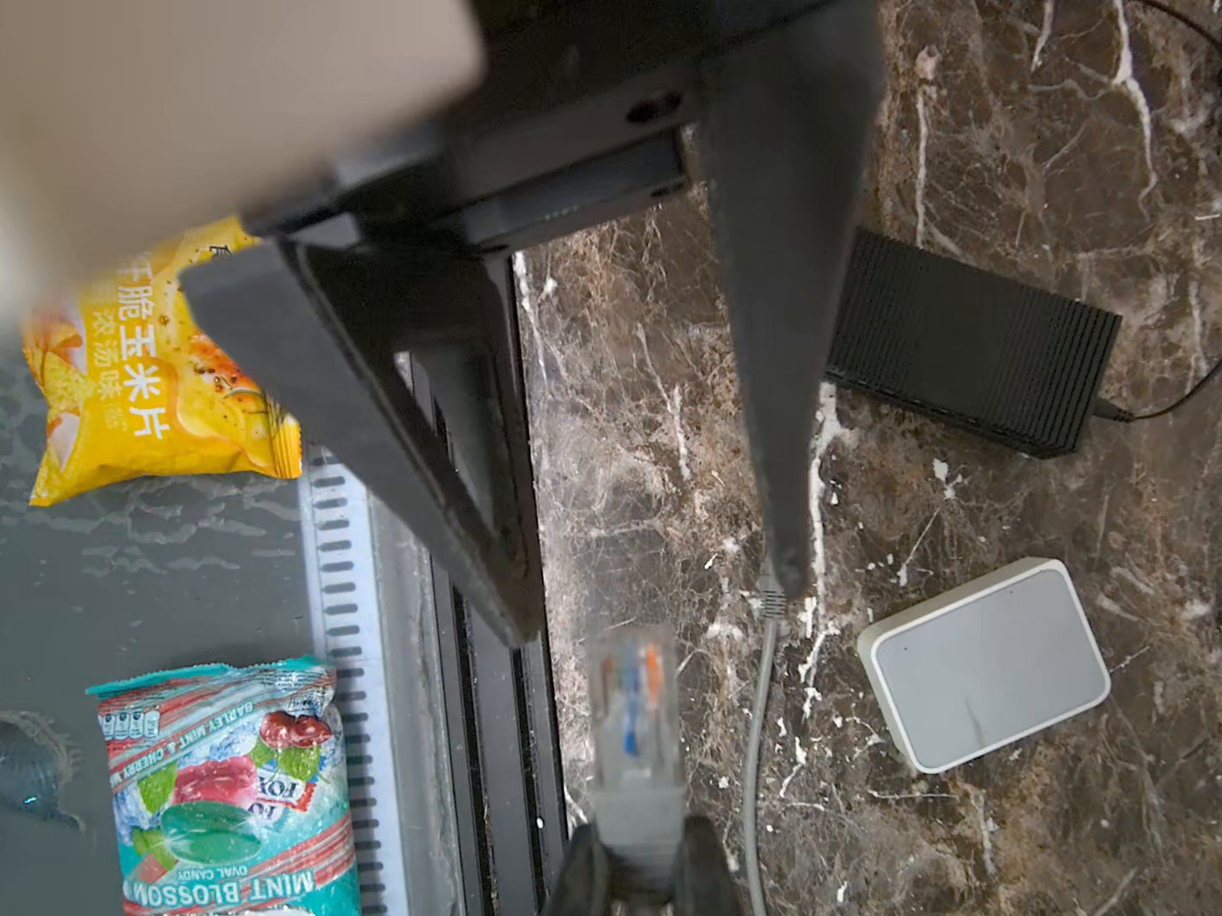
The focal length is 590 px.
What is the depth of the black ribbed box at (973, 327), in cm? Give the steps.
Real size ~ 7.1 cm
Edge pixels: (942, 419), (992, 273)
Size in pixels = sqrt((992 - 942)**2 + (419 - 273)**2) = 154 px
Depth = focal length * real size / size in pixels = 590 * 7.1 / 154 = 27.2 cm
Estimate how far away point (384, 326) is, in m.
0.097
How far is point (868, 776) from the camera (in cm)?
31.2
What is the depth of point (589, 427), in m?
0.319
